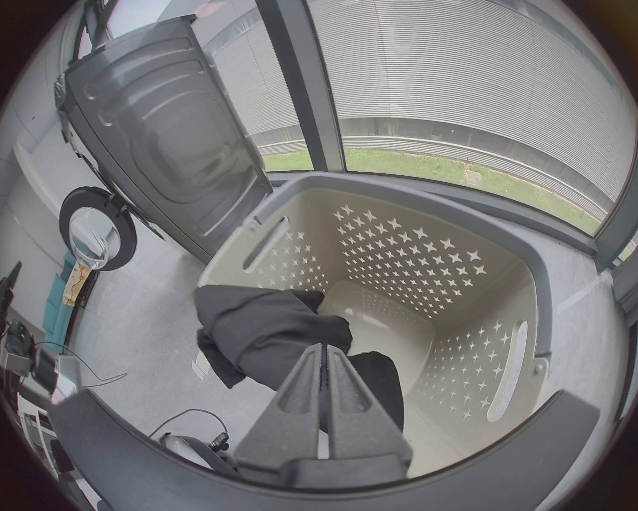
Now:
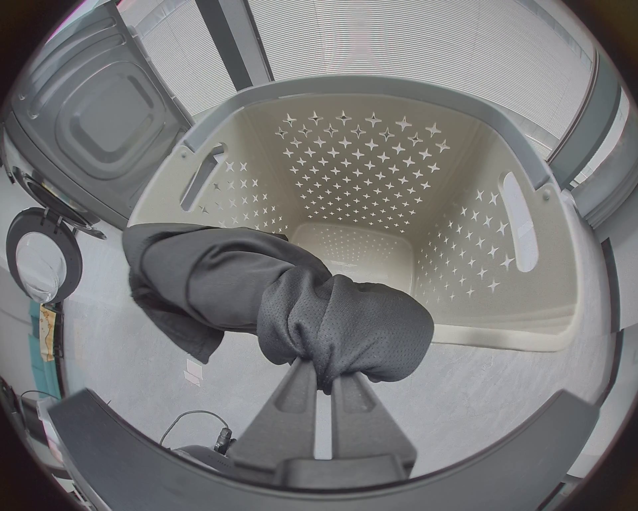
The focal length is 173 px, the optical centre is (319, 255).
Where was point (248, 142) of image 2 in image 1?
[308, 218]
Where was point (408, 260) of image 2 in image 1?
[428, 343]
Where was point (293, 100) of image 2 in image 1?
[353, 196]
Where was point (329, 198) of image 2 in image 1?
[370, 271]
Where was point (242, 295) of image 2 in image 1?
[276, 375]
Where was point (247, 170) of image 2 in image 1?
[303, 238]
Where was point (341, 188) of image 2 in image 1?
[381, 269]
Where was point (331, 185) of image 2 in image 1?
[374, 264]
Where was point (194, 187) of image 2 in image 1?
[256, 253]
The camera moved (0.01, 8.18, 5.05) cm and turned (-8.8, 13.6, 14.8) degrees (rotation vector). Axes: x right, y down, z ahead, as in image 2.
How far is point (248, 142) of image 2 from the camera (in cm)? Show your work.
Same point in image 1: (308, 218)
Lens distortion: too large to triangulate
Depth ≈ 23.2 cm
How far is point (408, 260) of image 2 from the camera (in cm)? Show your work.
Same point in image 1: (428, 343)
Lens distortion: too large to triangulate
Depth ≈ 40.1 cm
